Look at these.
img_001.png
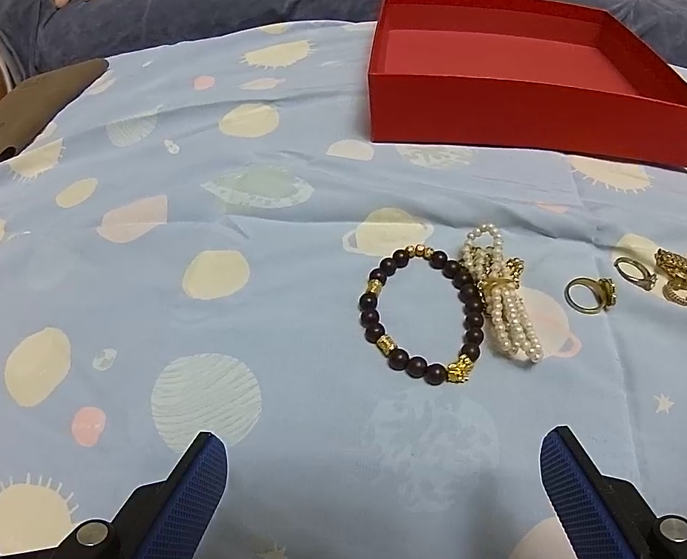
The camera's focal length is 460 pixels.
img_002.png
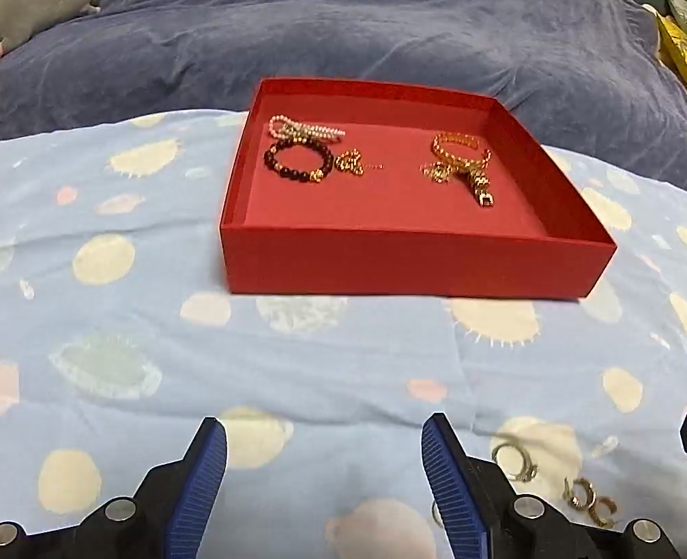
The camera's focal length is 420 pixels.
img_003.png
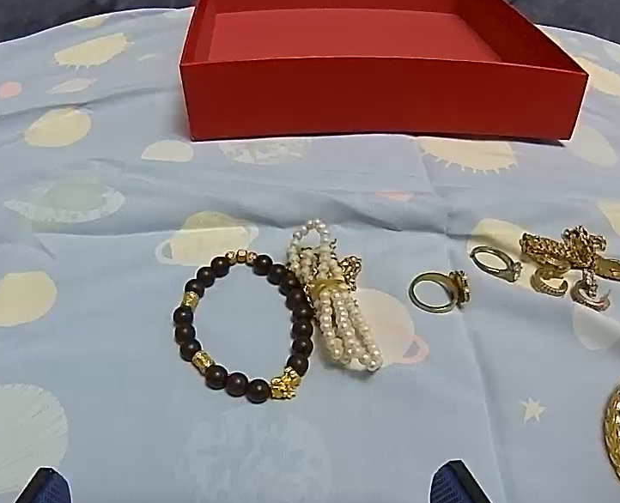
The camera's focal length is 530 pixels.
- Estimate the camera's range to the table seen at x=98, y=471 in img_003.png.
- It's roughly 156 millimeters from the lens.
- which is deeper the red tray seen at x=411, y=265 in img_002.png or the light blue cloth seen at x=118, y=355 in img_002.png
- The red tray, it's more distant.
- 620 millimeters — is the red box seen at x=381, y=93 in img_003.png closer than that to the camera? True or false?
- true
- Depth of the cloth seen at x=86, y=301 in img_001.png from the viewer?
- Roughly 221 millimeters from the viewpoint.
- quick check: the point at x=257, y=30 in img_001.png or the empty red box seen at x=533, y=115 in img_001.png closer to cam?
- The empty red box seen at x=533, y=115 in img_001.png, I think.
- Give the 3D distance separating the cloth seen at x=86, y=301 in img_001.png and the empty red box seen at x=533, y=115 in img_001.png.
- I get 282 millimeters.
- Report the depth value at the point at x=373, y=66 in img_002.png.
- 765 millimeters from the camera.
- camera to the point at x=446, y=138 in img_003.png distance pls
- 313 millimeters.
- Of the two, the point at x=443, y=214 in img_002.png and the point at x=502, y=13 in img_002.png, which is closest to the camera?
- The point at x=443, y=214 in img_002.png is nearer the lens.
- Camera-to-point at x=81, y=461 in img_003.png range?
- The camera is 158 millimeters from the point at x=81, y=461 in img_003.png.
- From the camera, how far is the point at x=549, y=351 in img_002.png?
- 234 millimeters, roughly.
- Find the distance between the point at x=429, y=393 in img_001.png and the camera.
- Maybe 173 millimeters.
